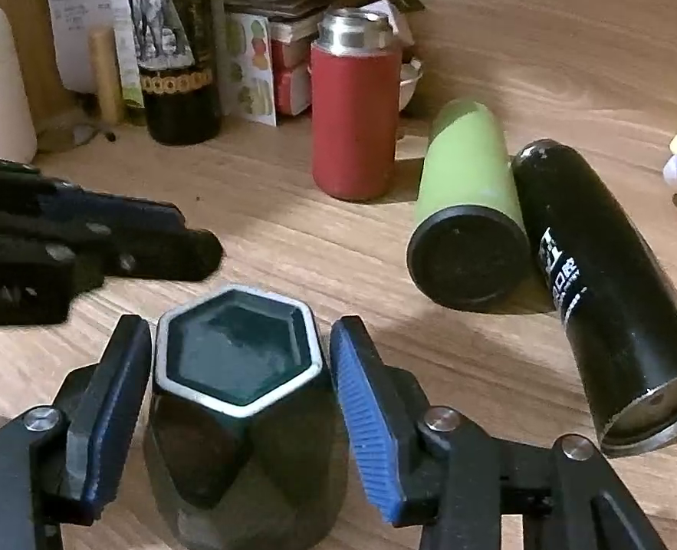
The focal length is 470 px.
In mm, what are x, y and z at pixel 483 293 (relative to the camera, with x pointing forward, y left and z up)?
(252, -80, -11)

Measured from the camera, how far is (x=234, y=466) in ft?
0.363

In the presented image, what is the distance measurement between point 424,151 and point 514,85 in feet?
0.432

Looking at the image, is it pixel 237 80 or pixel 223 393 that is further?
pixel 237 80

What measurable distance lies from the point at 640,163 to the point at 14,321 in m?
0.519

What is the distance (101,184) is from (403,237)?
241 mm

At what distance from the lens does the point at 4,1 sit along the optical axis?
0.323 m

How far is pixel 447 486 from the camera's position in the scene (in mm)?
71

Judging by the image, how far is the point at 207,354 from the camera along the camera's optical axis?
0.386ft

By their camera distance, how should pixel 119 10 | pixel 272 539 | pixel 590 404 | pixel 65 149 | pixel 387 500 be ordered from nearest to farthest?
pixel 387 500 < pixel 272 539 < pixel 590 404 < pixel 119 10 < pixel 65 149

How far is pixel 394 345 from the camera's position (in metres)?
0.242

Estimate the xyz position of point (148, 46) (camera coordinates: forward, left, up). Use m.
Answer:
(0.334, 0.152, 0.188)

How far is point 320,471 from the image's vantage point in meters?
0.129

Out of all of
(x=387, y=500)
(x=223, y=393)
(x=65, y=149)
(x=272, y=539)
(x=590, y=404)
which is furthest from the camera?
(x=65, y=149)

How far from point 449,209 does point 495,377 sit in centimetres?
8.7

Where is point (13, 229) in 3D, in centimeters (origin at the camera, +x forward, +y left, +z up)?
(9.9, 8.1, 1.0)

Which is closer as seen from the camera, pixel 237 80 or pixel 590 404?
pixel 590 404

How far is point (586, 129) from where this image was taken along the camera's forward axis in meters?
0.421

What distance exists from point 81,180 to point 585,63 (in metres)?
0.481

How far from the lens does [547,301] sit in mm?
271

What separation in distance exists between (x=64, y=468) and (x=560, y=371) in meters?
0.234

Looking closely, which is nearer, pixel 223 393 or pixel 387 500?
pixel 387 500

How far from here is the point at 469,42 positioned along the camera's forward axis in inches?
16.61
